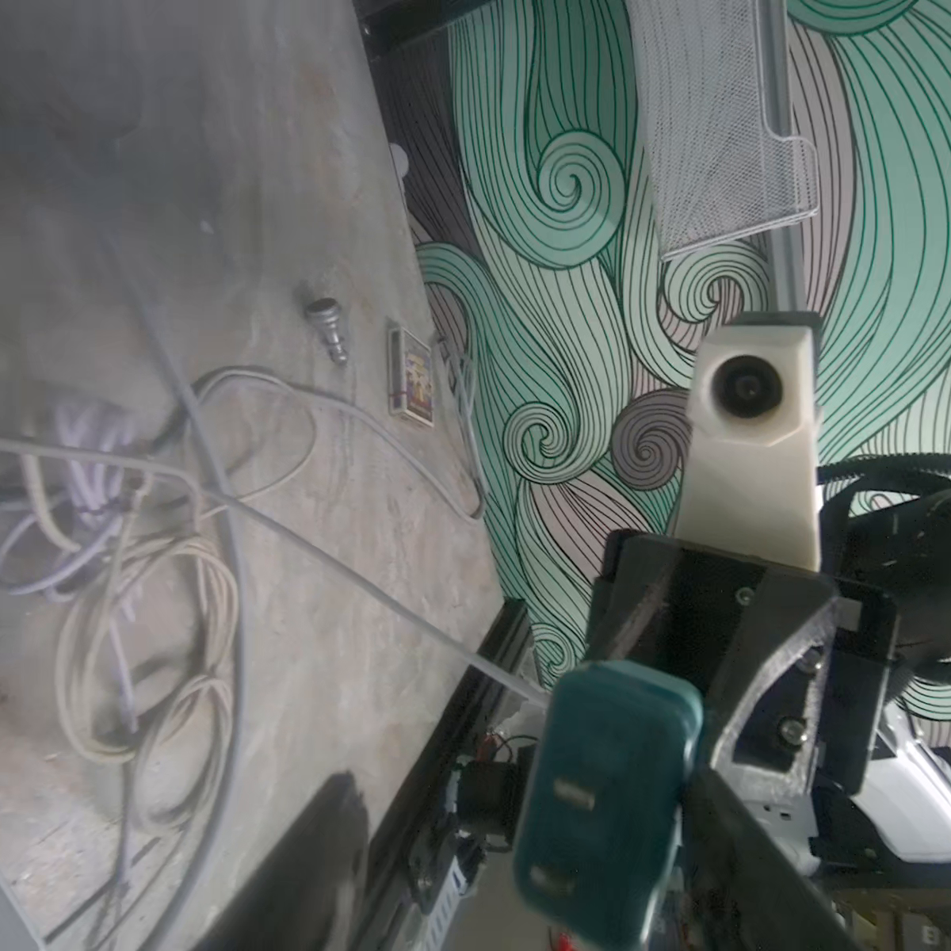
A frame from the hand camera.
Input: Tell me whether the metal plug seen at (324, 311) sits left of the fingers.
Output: Yes.
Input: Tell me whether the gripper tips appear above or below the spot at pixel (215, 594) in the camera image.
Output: Below.
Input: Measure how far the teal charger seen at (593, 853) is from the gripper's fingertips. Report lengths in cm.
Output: About 1.7 centimetres.
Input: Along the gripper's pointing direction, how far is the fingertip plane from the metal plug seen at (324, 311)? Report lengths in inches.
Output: About 15.5 inches.
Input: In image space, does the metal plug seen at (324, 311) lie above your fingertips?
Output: Yes.
